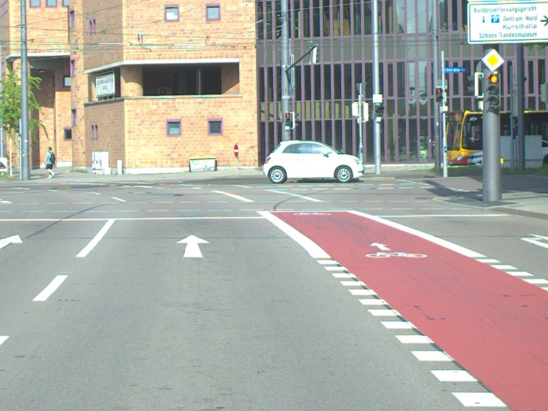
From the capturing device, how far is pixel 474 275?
61.9 ft

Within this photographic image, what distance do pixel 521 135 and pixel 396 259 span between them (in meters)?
51.7

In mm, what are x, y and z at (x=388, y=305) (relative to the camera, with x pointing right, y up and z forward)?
(1097, -946, 15568)

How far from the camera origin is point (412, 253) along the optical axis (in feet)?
72.5

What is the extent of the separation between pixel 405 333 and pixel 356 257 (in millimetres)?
8207

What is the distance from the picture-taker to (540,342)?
12.8 meters

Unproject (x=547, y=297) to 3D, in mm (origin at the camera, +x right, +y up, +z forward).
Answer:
(2739, -912, 16348)

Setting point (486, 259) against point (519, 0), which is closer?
point (486, 259)

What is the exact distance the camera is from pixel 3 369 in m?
10.9

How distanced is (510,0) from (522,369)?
1188 inches

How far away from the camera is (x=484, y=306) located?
1538 centimetres

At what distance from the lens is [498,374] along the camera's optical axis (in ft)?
35.9

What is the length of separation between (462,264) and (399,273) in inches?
67.9

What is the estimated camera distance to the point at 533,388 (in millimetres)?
10416

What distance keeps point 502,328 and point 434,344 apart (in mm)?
1214

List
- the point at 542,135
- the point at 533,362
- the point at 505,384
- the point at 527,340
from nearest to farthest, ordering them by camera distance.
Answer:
the point at 505,384 < the point at 533,362 < the point at 527,340 < the point at 542,135

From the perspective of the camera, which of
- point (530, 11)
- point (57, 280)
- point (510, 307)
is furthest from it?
point (530, 11)

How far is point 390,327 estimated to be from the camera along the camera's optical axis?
1372 centimetres

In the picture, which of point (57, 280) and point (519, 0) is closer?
point (57, 280)

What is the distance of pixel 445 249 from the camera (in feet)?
75.9

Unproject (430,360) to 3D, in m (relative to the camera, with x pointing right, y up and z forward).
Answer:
(1.12, -1.10, 11.62)

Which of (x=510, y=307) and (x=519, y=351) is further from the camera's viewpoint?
(x=510, y=307)

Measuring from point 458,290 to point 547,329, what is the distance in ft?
11.5
